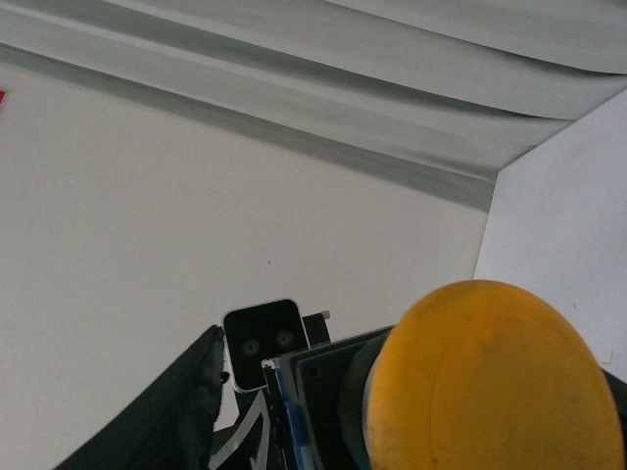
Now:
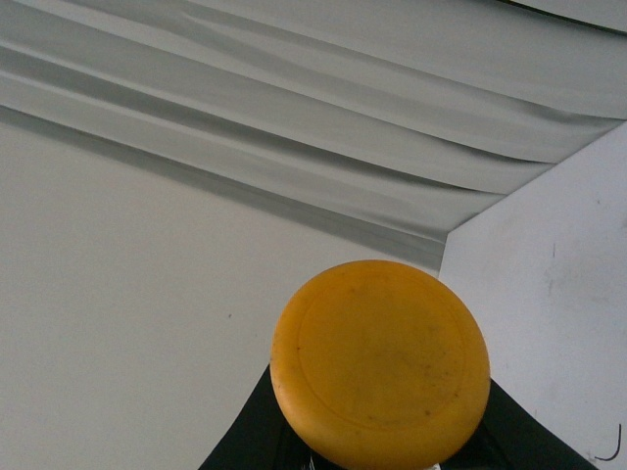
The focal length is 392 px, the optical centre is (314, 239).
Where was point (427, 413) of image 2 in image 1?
on the gripper
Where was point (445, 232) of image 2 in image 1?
[496, 170]
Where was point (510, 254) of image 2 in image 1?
[579, 186]
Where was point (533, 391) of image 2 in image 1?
[607, 333]
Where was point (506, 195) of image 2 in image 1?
[573, 121]
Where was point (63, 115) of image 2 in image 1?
[87, 55]
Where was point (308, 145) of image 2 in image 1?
[348, 72]
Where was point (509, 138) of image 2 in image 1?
[592, 44]
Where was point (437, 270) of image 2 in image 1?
[486, 212]
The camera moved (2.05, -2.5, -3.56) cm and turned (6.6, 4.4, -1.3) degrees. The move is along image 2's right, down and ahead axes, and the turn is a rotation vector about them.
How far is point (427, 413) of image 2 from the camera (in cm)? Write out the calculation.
Same point in image 1: it moves with the camera, so can't triangulate
Estimated depth: about 6.1 cm
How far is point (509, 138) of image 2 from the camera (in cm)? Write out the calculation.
Same point in image 1: (592, 44)
Lens distortion: small
Without the rotation = (592, 44) rotated by (-6.6, -4.4, 1.3) degrees = (541, 111)
Parallax in x = 541 - 509 = 32 px
Pixels from centre = 541 - 314 = 227 px
Depth = (focal length * move right - pixels from centre * move ahead) / parallax = (392 * 2.05 - 227 * (-3.56)) / 32 = (803.6 - (-808.12)) / 32 = 1611.72 / 32 = 50.4 cm
